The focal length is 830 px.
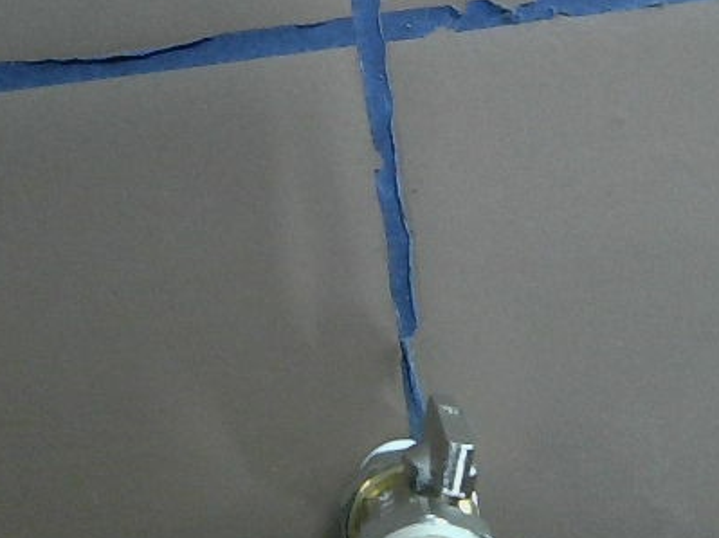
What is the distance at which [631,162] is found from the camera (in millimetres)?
283

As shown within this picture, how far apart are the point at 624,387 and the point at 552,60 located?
0.12 meters

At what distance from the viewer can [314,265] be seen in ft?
0.93

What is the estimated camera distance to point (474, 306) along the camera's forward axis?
11.23 inches

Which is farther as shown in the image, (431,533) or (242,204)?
(242,204)

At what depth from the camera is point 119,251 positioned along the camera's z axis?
0.28m

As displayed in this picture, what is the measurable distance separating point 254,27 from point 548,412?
0.17 m

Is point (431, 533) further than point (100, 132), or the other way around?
point (100, 132)

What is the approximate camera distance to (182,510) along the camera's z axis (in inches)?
11.34

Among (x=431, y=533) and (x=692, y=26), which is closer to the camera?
(x=431, y=533)

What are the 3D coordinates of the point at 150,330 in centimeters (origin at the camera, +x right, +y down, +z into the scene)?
(-7.0, 2.0, 28.5)

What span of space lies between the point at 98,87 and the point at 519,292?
0.16 m

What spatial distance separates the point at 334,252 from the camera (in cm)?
28.4

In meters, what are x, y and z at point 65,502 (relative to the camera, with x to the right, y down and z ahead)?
(-0.098, 0.078, 0.288)

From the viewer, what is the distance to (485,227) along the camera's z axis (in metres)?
0.28

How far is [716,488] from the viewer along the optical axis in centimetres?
28.9

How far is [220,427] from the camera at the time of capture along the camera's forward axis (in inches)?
11.29

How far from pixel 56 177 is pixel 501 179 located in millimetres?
151

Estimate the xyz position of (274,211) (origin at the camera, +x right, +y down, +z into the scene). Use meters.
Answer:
(-0.029, -0.020, 0.283)

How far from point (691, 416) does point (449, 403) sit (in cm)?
8.4

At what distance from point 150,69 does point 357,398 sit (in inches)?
5.20
